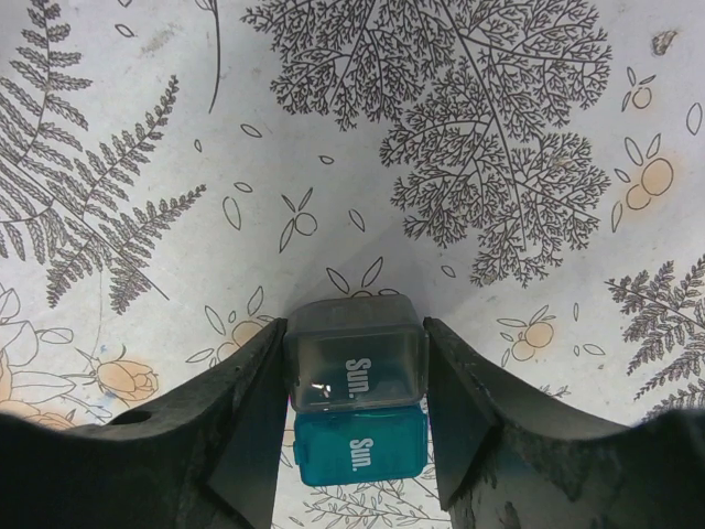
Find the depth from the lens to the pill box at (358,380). The depth is 0.132 meters.
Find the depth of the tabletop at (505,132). The depth is 0.132 meters.
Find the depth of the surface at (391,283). The depth is 0.148 meters.
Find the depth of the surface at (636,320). The depth is 0.159 meters.
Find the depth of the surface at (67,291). The depth is 0.142 meters.
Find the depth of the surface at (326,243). The depth is 0.141 meters.
